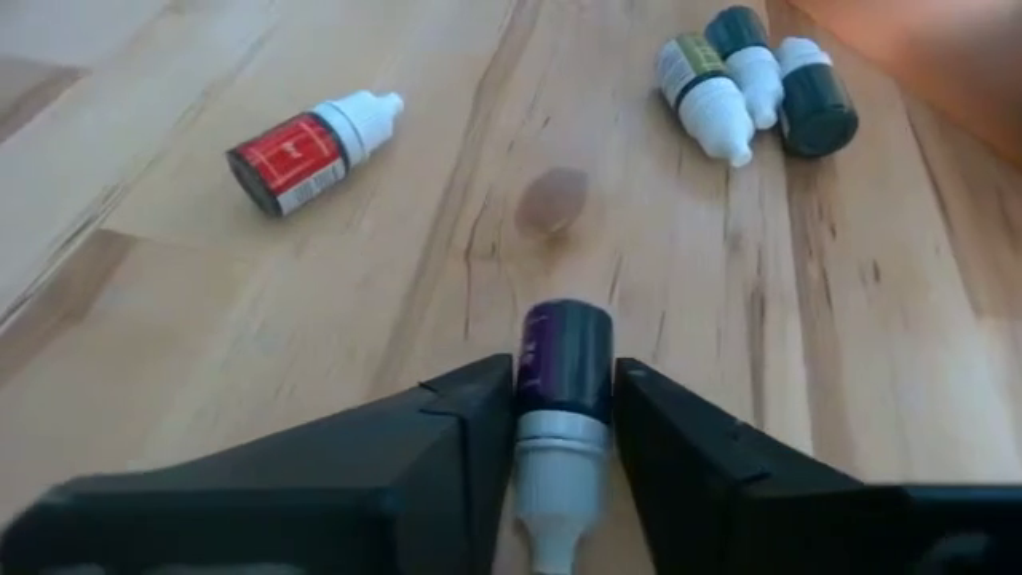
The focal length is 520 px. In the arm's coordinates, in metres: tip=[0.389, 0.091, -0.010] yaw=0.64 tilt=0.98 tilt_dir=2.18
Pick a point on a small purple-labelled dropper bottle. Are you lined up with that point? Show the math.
Small purple-labelled dropper bottle: pixel (562, 384)
Where the gripper would land if lowered straight down: (572, 377)
Offset right in the picture ≈ -0.005 m
Offset up in the picture ≈ -0.008 m
Picture right, in the arm's axes = (cos(yaw), sin(yaw)) = (cos(0.64), sin(0.64)) = (0.802, 0.597)
Picture up, in the arm's axes = (-sin(yaw), cos(yaw)) = (-0.597, 0.802)
Move = offset right × picture right + offset up × picture up = -0.005 × (0.802, 0.597) + (-0.008) × (-0.597, 0.802) = (0.001, -0.009) m
Goal = tip + move = (0.389, 0.091) + (0.001, -0.009) = (0.390, 0.082) m
Length of the move = √(0.001² + (-0.009)²) = 0.009 m
Lined up (within 0.02 m)? 0.009 < 0.02, so yes
